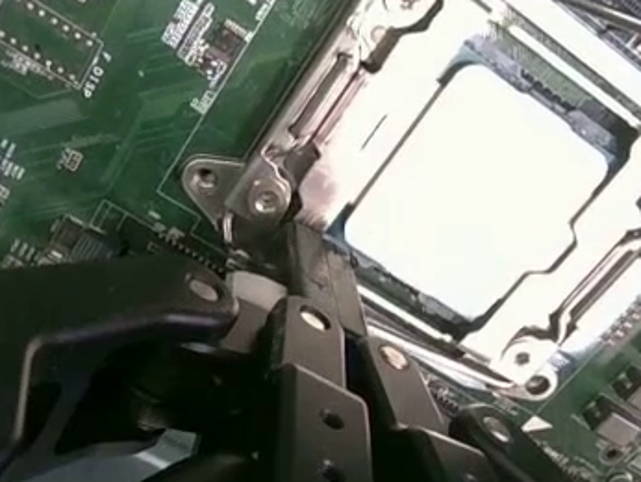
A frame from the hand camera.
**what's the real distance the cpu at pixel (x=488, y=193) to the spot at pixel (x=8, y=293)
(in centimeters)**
9.9 centimeters

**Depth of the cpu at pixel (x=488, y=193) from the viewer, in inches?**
6.1 inches

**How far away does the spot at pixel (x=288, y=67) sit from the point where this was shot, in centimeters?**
14.9 centimeters

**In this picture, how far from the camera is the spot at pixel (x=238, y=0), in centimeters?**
14.4 centimeters

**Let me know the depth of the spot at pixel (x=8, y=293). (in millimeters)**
89 millimeters

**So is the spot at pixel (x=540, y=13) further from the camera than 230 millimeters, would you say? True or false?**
false

